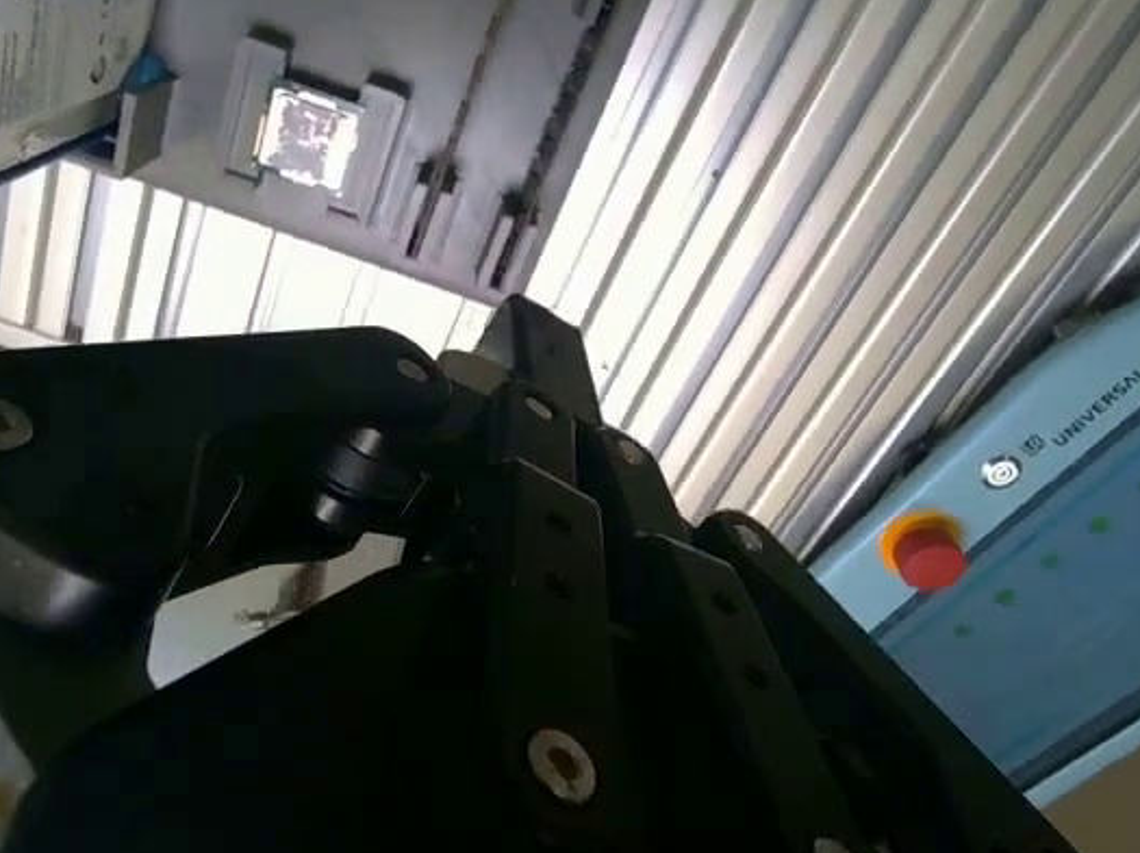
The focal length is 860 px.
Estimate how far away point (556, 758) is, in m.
0.066
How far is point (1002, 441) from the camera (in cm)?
37.6
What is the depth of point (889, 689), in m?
0.094
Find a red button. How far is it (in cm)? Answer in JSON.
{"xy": [926, 552], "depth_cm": 38.3}
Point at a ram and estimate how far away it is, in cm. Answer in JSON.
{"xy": [567, 74], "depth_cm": 32.8}
